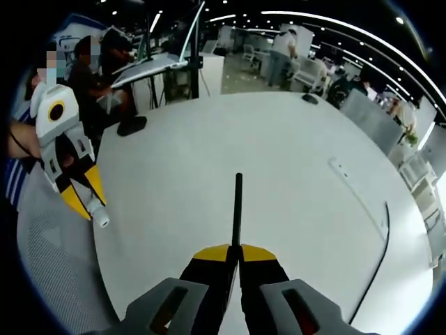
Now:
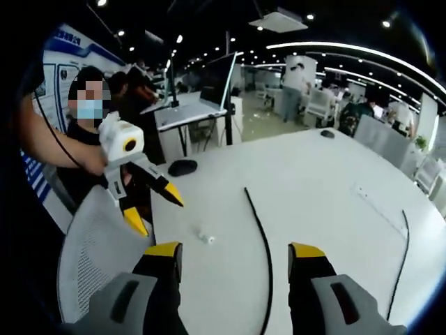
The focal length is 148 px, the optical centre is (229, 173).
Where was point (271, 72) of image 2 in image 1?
[263, 37]
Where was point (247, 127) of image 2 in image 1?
[231, 88]
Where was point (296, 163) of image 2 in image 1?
[264, 123]
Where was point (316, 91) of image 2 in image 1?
[307, 60]
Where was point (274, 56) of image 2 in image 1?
[268, 22]
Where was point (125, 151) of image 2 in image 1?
[52, 122]
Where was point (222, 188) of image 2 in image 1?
[166, 147]
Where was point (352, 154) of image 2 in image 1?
[337, 126]
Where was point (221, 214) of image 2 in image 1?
[156, 179]
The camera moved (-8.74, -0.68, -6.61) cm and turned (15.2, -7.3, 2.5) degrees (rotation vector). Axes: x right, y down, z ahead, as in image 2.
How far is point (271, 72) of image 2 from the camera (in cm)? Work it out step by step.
Same point in image 1: (263, 37)
Lens distortion: too large to triangulate
Estimated depth ≈ 436.7 cm
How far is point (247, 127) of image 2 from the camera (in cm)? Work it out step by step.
Same point in image 1: (231, 88)
Lens distortion: too large to triangulate
Estimated depth ≈ 297.3 cm
